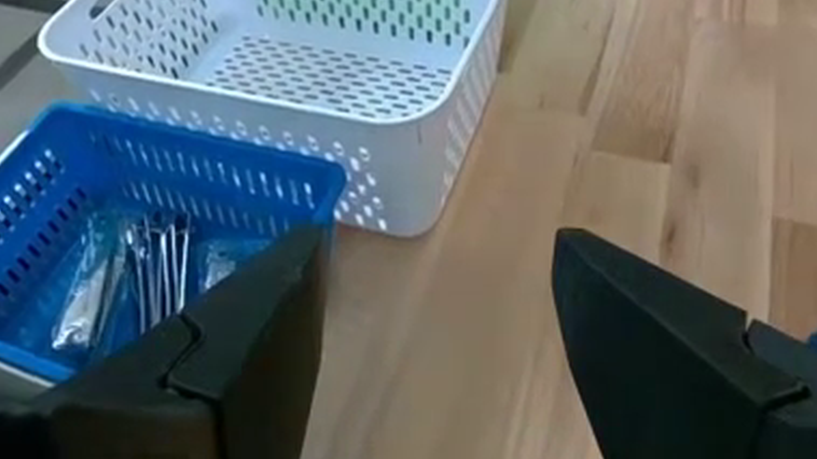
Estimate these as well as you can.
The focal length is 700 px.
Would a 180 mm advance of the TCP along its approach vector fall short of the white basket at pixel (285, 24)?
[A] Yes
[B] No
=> A
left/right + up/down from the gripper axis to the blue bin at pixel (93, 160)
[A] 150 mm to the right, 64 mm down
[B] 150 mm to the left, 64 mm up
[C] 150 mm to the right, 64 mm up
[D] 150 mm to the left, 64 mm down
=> D
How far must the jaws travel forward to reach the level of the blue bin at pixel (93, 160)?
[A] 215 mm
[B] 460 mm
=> A
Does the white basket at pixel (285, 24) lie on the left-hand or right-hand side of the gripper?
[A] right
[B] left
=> B
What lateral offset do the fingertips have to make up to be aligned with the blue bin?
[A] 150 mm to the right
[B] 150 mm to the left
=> B
